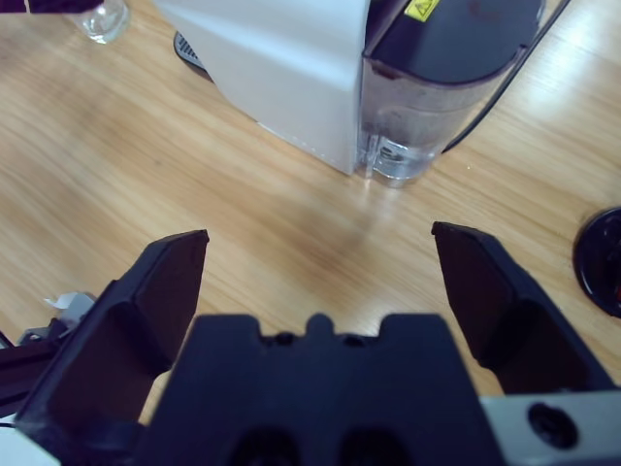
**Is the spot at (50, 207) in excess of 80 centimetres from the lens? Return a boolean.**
False

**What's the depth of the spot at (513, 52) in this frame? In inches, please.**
5.6 inches

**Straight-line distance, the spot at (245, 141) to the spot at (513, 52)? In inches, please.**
10.5 inches

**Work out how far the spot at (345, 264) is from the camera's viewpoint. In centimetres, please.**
30.2 centimetres

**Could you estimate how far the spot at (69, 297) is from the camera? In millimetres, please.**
325 millimetres

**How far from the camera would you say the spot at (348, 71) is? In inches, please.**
6.5 inches

